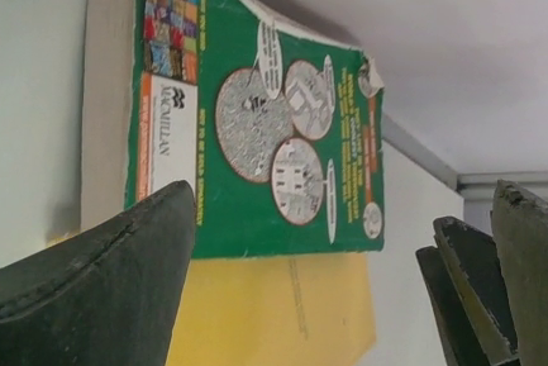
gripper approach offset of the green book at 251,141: 0.078 meters.
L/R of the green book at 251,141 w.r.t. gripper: Left.
